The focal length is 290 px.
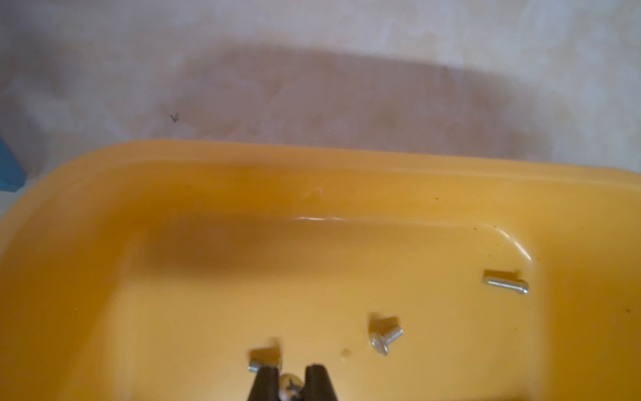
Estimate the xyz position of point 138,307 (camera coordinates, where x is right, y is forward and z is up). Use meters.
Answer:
(-0.084, 0.123, -0.046)

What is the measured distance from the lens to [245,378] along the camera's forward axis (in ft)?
0.44

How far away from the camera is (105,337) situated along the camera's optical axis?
114 millimetres

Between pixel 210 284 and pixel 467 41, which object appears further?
pixel 467 41

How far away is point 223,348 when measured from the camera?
0.432 ft

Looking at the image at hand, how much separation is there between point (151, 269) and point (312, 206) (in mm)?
80

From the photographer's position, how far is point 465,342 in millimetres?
162

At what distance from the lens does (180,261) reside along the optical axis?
130 millimetres

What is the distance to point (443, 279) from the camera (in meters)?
0.16

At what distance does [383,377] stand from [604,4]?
9.74 inches

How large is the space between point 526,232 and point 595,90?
0.10 metres

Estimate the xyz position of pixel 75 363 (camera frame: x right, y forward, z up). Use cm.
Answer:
(-9.3, 9.8, -5.8)

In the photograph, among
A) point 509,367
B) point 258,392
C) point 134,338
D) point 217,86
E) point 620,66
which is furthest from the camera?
point 620,66

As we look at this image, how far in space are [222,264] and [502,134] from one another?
0.553 ft

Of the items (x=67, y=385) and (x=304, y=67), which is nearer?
(x=67, y=385)

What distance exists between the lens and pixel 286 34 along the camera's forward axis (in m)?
0.16

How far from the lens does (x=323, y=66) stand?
0.16m

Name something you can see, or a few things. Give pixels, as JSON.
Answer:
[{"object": "shallow yellow plastic storage box", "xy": [228, 156]}]
